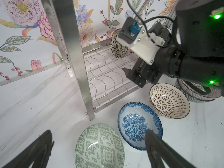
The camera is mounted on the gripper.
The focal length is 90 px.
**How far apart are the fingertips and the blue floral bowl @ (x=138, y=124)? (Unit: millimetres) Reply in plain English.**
Around 256 mm to the blue floral bowl @ (x=138, y=124).

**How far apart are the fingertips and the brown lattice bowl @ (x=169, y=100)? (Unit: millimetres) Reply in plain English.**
Around 347 mm to the brown lattice bowl @ (x=169, y=100).

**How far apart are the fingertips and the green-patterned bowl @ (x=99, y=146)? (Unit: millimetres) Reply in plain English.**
Around 220 mm to the green-patterned bowl @ (x=99, y=146).

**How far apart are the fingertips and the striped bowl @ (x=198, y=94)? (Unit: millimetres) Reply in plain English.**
Around 353 mm to the striped bowl @ (x=198, y=94).

